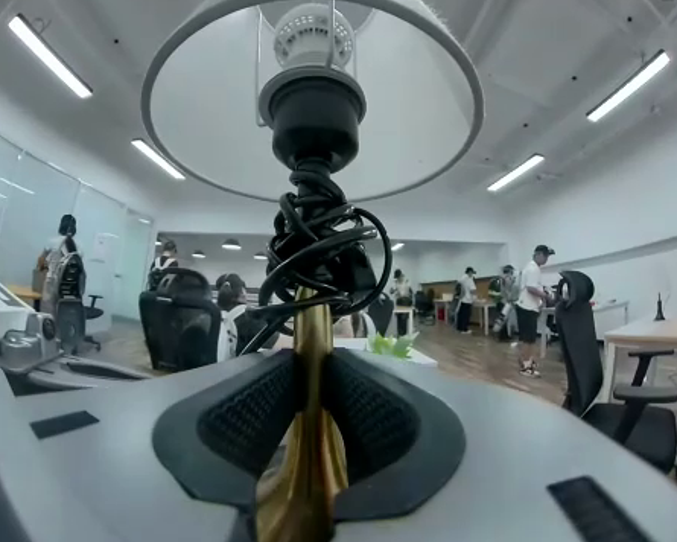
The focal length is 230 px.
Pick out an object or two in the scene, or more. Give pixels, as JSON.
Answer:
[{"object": "coiled cord", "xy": [323, 247]}, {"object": "brass stem", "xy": [298, 452]}]

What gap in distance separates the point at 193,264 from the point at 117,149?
2.909m

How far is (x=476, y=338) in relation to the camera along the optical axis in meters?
4.536

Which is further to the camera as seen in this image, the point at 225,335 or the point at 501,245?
the point at 501,245

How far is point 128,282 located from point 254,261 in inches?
105.10

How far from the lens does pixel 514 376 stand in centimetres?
239.5

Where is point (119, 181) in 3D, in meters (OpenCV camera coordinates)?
(-4.001, -1.478, 2.954)

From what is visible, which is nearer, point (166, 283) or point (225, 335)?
point (166, 283)

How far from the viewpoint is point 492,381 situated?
7.925ft

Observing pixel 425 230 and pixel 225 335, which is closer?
pixel 225 335

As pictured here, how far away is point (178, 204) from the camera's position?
159.12 inches

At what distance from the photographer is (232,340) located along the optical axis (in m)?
1.257

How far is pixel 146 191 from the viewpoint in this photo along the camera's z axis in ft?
11.796

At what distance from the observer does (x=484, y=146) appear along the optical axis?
3.185 meters

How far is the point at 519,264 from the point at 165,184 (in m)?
7.754

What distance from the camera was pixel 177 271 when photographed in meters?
0.908

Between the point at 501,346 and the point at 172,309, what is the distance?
15.672 feet

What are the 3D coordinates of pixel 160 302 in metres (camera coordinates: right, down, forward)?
(-0.796, 0.167, 0.884)
